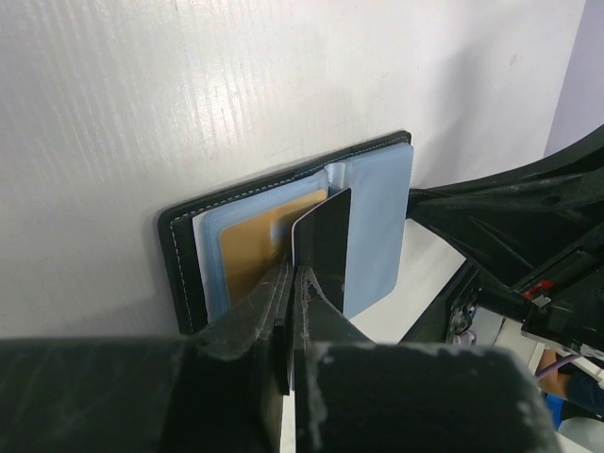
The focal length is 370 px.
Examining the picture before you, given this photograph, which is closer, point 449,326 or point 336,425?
point 336,425

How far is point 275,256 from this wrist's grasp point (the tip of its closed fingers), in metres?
0.008

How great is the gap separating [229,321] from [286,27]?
0.102 metres

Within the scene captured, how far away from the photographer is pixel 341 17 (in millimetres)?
147

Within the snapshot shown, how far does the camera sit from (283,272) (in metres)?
0.128

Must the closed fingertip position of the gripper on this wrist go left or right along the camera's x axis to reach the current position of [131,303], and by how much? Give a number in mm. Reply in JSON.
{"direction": "left", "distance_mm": 49}

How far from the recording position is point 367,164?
177 mm

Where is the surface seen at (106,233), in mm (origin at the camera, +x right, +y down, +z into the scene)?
(-55, 2, 103)

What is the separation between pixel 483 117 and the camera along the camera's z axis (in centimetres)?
31.6

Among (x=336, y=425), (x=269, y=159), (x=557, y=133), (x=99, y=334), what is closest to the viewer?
(x=336, y=425)

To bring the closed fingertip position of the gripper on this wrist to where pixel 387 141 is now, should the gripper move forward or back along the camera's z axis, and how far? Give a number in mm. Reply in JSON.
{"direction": "forward", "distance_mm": 51}

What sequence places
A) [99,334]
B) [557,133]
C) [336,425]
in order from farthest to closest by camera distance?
1. [557,133]
2. [99,334]
3. [336,425]

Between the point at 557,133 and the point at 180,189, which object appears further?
the point at 557,133

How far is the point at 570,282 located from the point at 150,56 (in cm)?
23.6

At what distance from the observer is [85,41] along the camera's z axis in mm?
86

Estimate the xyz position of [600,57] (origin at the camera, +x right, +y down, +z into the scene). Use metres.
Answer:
(0.427, -0.240, 0.516)

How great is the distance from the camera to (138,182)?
10.6 centimetres

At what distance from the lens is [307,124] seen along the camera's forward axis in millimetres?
152

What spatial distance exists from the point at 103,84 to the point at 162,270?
0.058 metres

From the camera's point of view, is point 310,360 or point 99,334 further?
point 99,334

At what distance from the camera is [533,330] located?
404 mm

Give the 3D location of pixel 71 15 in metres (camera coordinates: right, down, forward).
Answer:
(-0.052, -0.047, 0.082)

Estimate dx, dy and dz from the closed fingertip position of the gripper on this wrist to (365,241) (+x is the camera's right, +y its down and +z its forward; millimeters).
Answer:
(38, -8, 46)

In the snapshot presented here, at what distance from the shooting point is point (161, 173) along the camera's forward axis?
0.110 metres

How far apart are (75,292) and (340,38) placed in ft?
0.438

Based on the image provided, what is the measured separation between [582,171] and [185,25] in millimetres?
215

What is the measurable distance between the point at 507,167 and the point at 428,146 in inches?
9.67
